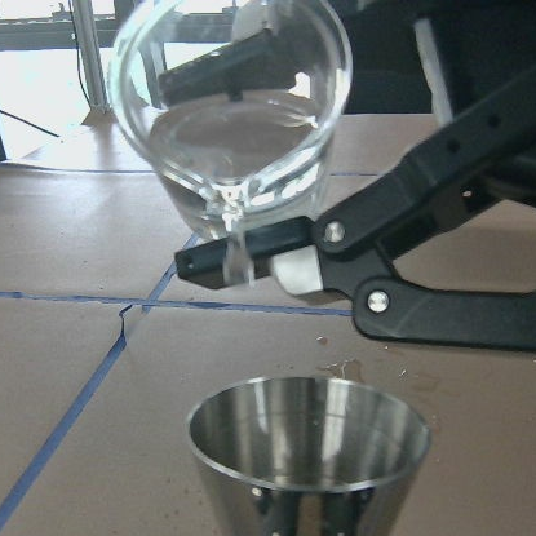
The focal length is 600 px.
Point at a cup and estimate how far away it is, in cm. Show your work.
Position in the image: (320, 506)
Edge pixels: (211, 498), (403, 498)
Size in pixels = 403 - 211 = 192 px
True size ≈ 5.5 cm
Distance from the camera = focal length × true size / size in pixels = 600 × 5.5 / 192 = 17.2 cm
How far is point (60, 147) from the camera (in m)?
1.074
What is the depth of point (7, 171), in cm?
96.6
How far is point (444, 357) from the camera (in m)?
0.461
